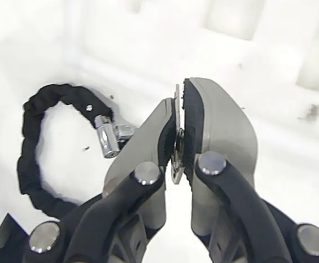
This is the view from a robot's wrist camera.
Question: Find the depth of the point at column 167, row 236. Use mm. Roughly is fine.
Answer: It's roughly 366 mm from the lens.

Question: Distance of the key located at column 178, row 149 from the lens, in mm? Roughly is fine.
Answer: Roughly 116 mm.

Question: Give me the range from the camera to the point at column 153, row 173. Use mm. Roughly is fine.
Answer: The point at column 153, row 173 sits about 87 mm away.

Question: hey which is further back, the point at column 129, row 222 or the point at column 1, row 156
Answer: The point at column 1, row 156, it's more distant.

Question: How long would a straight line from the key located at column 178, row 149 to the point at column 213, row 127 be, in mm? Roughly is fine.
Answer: Estimated: 34 mm.

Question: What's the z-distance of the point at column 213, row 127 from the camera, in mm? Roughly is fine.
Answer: I'd estimate 85 mm.

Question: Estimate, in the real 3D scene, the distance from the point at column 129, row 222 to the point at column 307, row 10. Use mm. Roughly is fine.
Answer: Just about 211 mm.

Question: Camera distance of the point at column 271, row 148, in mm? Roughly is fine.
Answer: The camera is 275 mm from the point at column 271, row 148.

